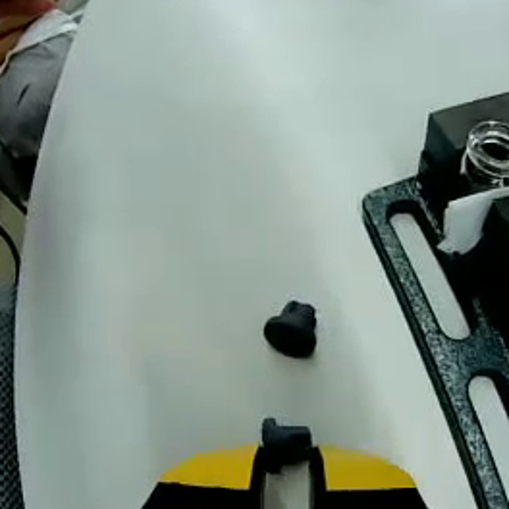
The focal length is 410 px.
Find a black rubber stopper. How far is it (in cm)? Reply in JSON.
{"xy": [292, 330], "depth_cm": 13.4}
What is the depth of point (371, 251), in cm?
15.4
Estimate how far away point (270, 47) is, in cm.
24.3
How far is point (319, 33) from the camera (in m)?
0.239
